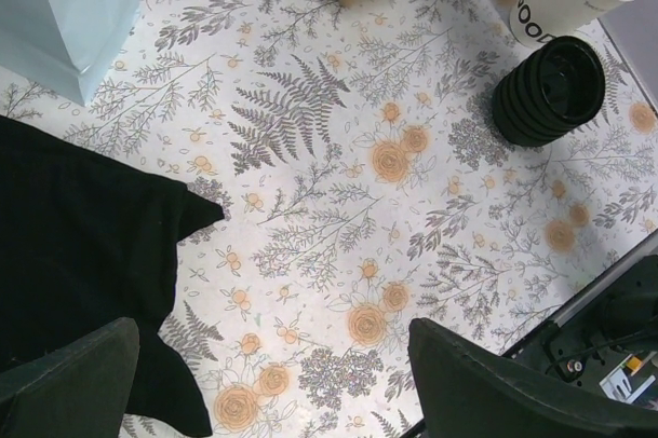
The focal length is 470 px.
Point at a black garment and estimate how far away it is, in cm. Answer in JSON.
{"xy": [52, 247], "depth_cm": 35.9}
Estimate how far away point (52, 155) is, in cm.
37.5
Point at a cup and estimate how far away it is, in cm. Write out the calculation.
Position in the image: (548, 96)
Endpoints: (525, 60), (573, 129)
Span in pixels = √((573 − 525)² + (129 − 60)²) = 84 px
True span ≈ 8.4 cm
Depth = focal length × true span / span in pixels = 470 × 8.4 / 84 = 47.0 cm
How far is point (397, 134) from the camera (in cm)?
49.6
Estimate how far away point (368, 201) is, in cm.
47.6
